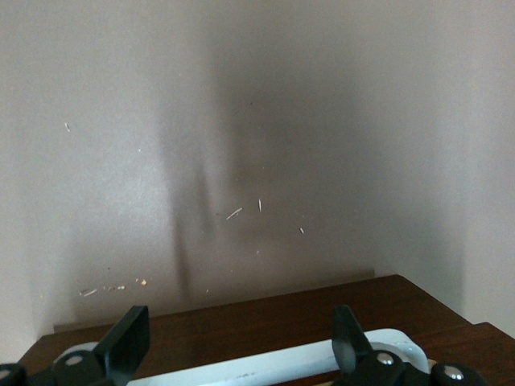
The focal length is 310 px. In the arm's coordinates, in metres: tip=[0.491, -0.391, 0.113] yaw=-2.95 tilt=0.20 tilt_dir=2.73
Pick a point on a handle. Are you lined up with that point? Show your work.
Handle: pixel (273, 366)
Spot straight below the gripper: (226, 240)
Offset right in the picture ≈ 0.014 m
Offset up in the picture ≈ -0.018 m
Picture right, in the arm's axes = (cos(yaw), sin(yaw)) = (cos(-2.95), sin(-2.95)) = (-0.982, -0.190)
Picture up, in the arm's axes = (-sin(yaw), cos(yaw)) = (0.190, -0.982)
Move = offset right × picture right + offset up × picture up = 0.014 × (-0.982, -0.190) + (-0.018) × (0.190, -0.982) = (-0.017, 0.015) m
Target = tip + move = (0.491, -0.391) + (-0.017, 0.015) = (0.474, -0.376) m
Distance to move = √((-0.017)² + 0.015²) = 0.023 m
Lined up (within 0.02 m)? 0.023 ≥ 0.02, so no
